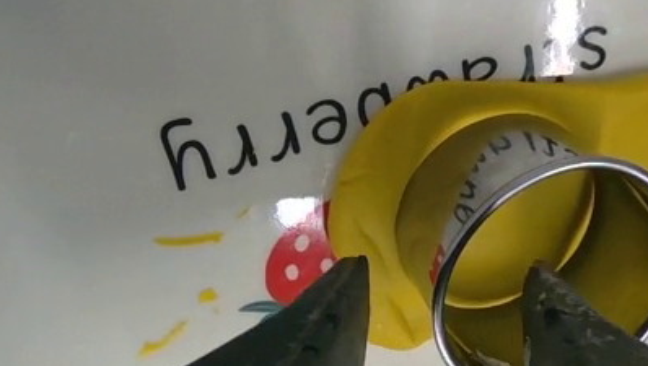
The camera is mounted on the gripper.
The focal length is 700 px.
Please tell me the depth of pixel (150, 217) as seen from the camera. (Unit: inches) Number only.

6.5

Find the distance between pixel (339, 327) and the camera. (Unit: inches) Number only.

4.3

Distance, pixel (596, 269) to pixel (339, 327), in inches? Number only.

3.9

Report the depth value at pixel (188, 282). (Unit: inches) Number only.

6.8

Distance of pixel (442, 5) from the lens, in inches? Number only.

6.1

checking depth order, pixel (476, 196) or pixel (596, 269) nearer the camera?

pixel (476, 196)

